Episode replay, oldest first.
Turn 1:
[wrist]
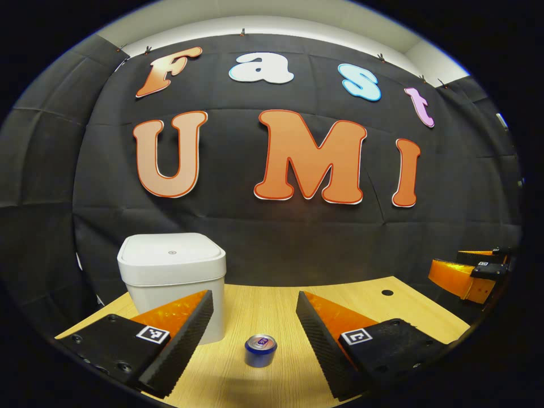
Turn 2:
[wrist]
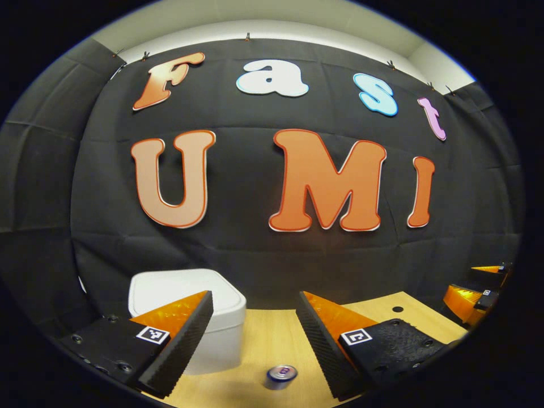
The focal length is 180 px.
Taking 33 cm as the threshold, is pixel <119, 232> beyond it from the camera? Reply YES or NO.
YES.

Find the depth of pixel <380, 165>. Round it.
49 cm.

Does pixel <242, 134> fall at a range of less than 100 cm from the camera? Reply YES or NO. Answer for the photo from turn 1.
YES.

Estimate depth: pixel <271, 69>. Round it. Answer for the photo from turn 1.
51 cm.

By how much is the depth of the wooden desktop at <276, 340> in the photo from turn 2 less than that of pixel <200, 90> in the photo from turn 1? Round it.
8 cm.

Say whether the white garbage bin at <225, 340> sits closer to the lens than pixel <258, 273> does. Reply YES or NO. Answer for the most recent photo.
YES.

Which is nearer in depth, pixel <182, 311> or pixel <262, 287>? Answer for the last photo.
Pixel <182, 311>.

